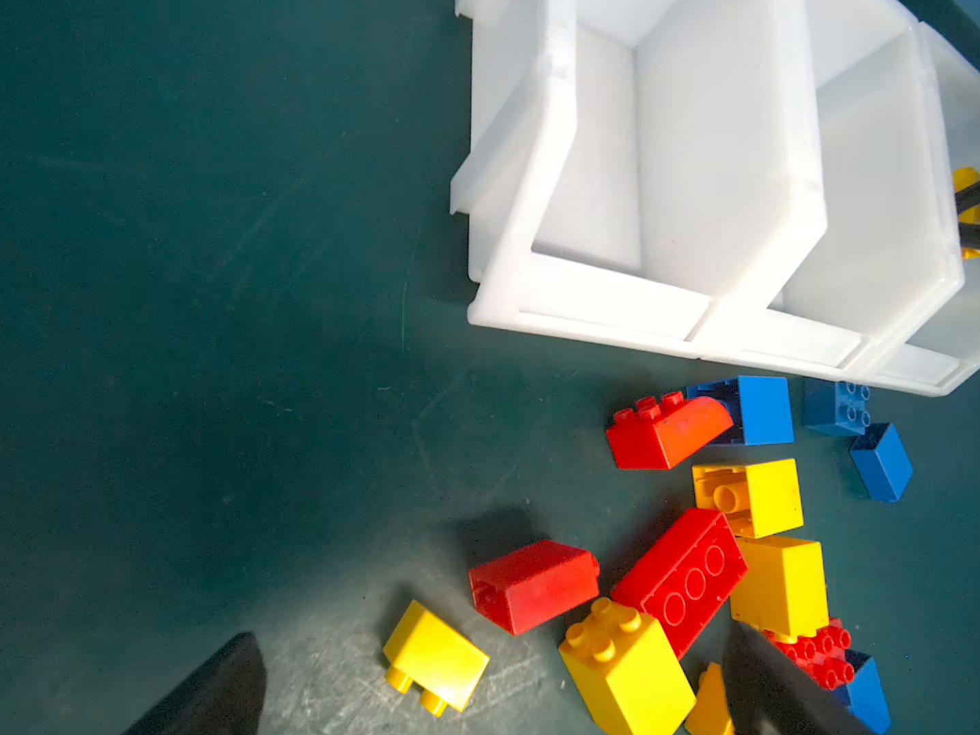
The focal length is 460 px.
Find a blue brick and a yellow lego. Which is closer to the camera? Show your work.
Blue brick: at (882, 460), depth ≈ 29.9 cm
Yellow lego: at (431, 654), depth ≈ 15.5 cm
Comparison: 15.5 < 29.9
Closer to the camera: yellow lego
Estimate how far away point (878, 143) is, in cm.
25.2
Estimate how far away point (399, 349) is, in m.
0.177
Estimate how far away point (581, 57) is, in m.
0.234
